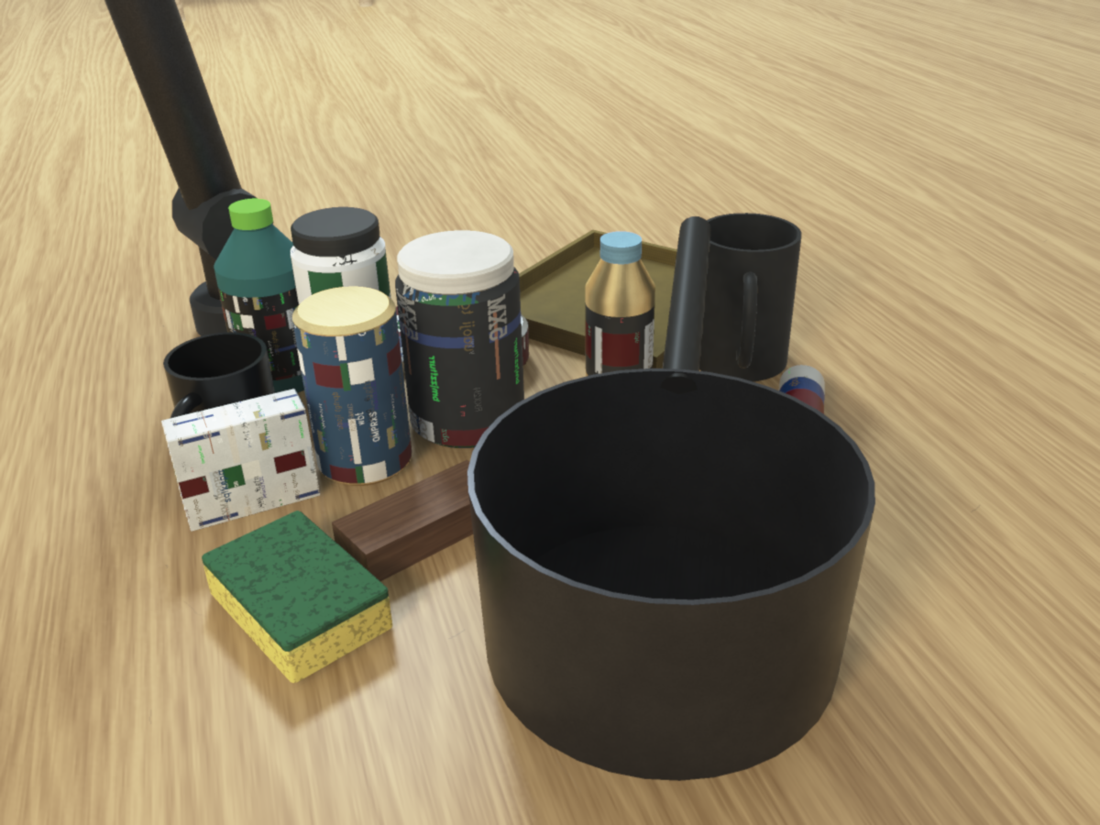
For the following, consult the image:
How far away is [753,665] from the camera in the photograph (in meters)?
0.456

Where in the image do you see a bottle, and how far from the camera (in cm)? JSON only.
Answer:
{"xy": [261, 288], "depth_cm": 75.7}

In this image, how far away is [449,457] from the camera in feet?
2.390

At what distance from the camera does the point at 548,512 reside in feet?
2.031

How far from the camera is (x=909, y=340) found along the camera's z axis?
2.827 ft

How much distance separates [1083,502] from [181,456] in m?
0.576

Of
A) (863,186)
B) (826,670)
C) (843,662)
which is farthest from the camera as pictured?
(863,186)

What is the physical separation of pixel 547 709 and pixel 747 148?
3.180 ft

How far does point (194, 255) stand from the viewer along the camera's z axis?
1.049 metres

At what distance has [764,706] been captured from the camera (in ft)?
1.560

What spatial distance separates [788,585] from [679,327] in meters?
0.227

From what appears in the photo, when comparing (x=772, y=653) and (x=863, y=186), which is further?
(x=863, y=186)

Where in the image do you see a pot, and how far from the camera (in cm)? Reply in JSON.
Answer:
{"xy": [670, 527], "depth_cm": 65.0}

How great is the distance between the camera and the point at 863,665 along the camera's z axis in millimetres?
552

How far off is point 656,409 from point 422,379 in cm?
18.4

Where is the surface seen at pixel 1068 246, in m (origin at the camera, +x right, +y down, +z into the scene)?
(0.514, -0.165, 1.021)

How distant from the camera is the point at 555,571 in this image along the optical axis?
616 millimetres

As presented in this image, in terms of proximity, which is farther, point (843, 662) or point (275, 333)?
point (275, 333)

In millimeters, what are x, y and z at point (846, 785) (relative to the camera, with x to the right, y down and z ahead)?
(141, 177, 488)
